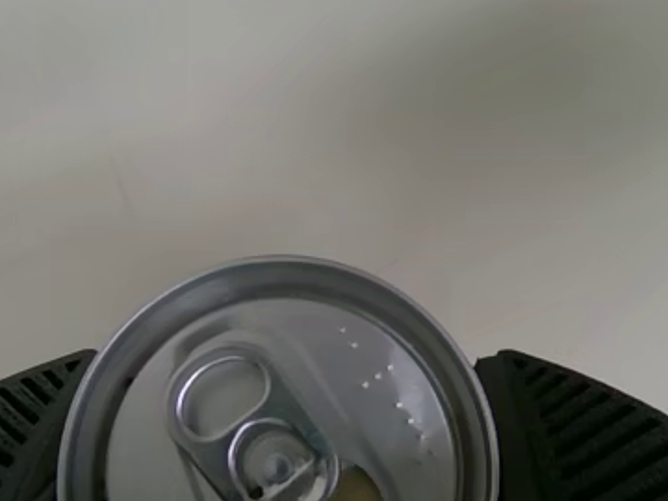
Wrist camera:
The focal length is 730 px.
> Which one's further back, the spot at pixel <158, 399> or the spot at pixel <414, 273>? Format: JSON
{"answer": "spot at pixel <414, 273>"}
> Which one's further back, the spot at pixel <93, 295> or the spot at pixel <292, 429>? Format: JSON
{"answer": "spot at pixel <93, 295>"}
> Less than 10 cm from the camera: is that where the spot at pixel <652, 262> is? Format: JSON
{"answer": false}
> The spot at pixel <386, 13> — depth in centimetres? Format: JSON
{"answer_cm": 30.4}
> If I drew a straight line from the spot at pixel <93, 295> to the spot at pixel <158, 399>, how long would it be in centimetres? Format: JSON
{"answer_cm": 18.0}
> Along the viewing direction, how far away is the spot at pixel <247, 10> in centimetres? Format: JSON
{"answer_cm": 30.1}
